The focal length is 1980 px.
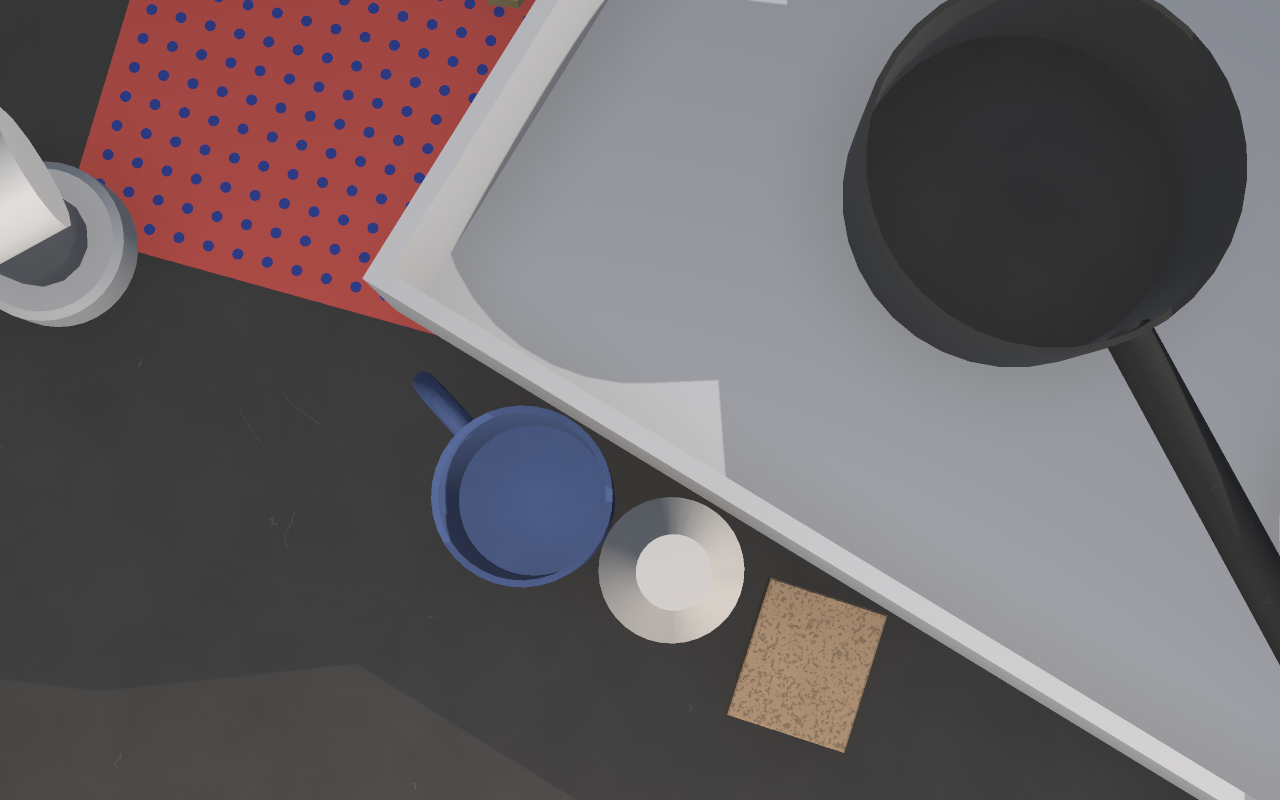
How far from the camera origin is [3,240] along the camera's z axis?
0.810m

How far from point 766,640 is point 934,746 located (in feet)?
0.326

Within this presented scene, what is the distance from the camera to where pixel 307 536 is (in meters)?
0.954

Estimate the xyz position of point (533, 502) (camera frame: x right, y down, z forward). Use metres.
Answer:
(-0.051, 0.049, 0.952)

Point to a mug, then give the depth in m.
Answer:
(517, 490), 0.952 m

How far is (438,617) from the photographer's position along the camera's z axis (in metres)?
0.952

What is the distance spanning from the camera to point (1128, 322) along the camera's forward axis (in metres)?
0.929

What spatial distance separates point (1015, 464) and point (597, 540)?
22.6 centimetres

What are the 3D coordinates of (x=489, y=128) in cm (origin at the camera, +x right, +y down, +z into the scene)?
(-6.6, -11.9, 86.8)

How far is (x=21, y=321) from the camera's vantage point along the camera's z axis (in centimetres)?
96.1

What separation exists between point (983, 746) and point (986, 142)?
29.1cm

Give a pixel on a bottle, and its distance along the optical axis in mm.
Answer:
(671,570), 779 mm

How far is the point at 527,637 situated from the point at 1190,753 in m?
0.321

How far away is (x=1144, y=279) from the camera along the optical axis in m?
0.955

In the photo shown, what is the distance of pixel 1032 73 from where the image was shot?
962mm

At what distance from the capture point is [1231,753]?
3.095 ft
